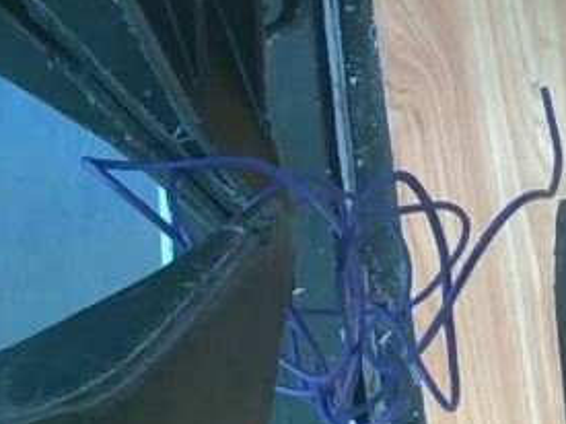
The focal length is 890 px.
The point at <379, 17> lies at roughly 42cm from the camera.
In this image, the depth of the point at <225, 367> is roughly 11cm.
The segment joining the point at <225, 367> and the point at <441, 367> has a length of 28cm.
The point at <336, 87> appears at a camera distance of 44cm.
The distance between the lens and the point at <202, 182> is 19cm.
The camera's distance to the point at <336, 48> is greater than its distance to the point at <441, 367> by 6cm.
The direct distance between the point at <202, 182> and the point at <449, 52> works out to 23cm.
